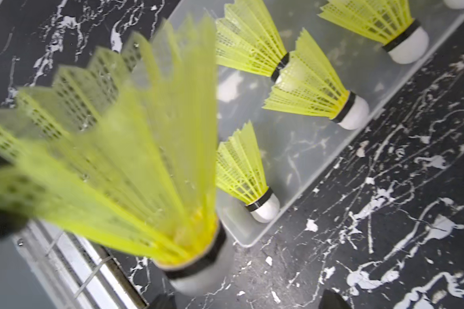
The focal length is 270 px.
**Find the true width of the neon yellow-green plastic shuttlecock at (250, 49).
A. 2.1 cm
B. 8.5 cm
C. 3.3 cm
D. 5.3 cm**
D

